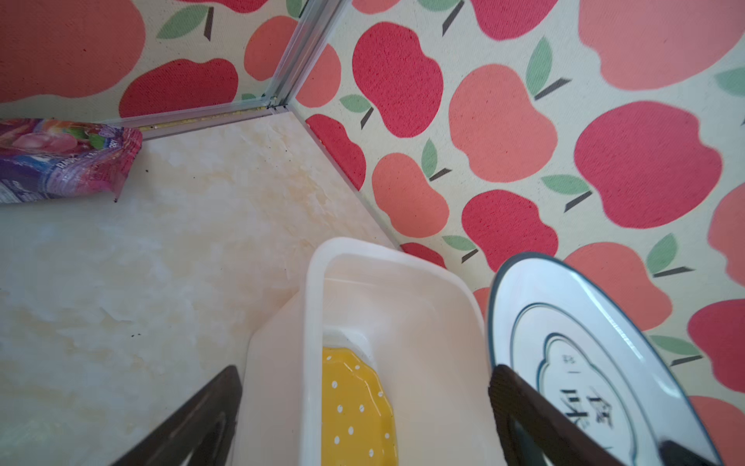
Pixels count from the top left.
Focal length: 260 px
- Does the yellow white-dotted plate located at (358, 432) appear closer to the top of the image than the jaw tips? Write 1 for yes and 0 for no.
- 0.
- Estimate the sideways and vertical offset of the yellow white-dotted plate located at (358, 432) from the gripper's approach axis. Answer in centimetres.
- 1.1 centimetres left, 26.3 centimetres down.
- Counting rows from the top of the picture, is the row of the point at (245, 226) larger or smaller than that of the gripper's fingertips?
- Smaller.
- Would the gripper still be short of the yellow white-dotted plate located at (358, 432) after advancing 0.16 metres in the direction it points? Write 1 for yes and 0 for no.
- 0
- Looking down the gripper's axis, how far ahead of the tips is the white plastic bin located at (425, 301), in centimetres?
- 19.2 centimetres.
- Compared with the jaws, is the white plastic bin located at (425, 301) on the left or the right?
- Right.
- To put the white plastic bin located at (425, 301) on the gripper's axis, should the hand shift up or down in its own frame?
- Down.
